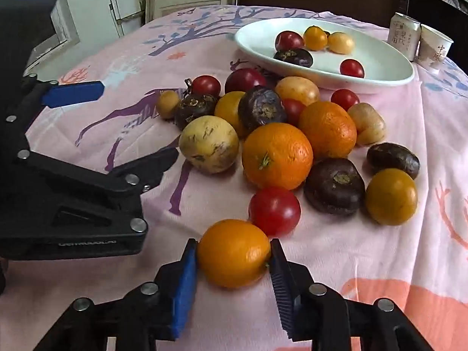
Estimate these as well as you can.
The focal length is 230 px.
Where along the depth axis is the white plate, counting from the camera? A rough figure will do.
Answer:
~26 centimetres
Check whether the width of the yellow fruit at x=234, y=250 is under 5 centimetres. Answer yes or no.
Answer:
yes
